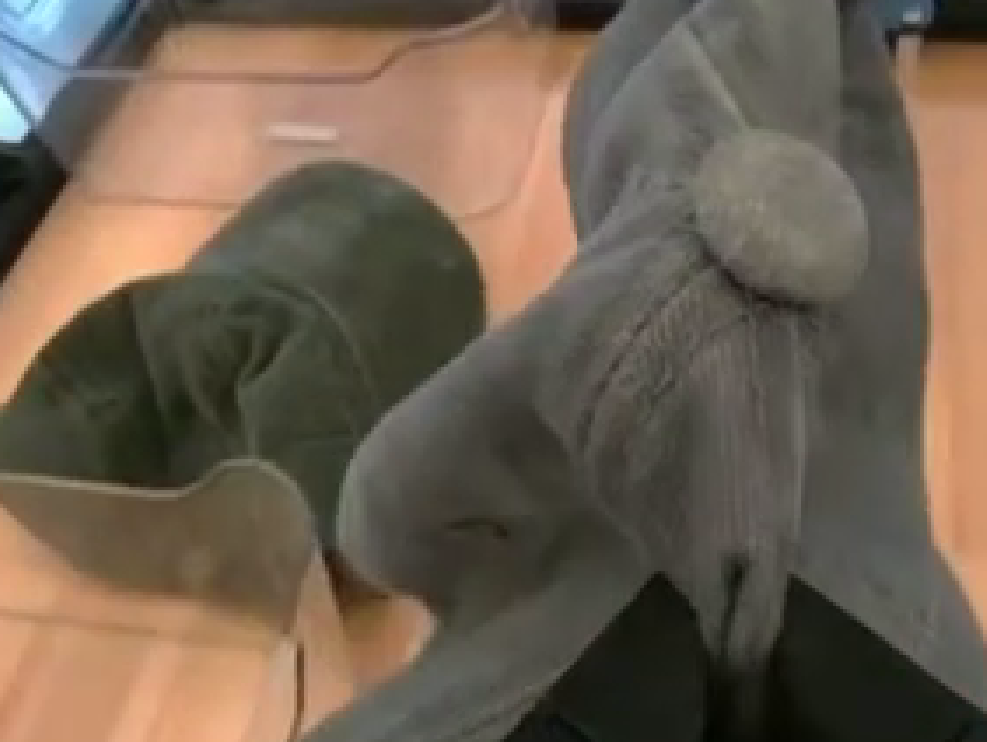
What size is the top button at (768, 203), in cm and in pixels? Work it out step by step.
True size: about 2.1 cm
Opposite edges: (714, 149), (853, 288)
Apparent size = sqrt((853 - 714)^2 + (288 - 149)^2) = 197 px
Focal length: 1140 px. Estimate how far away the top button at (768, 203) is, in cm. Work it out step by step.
Distance = focal length * true size / apparent size = 1140 * 2.1 / 197 = 12.2 cm
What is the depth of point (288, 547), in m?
0.35
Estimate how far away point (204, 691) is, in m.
0.40
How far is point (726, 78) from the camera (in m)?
0.13
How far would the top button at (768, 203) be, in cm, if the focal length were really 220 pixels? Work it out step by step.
Distance = focal length * true size / apparent size = 220 * 2.1 / 197 = 2.3 cm
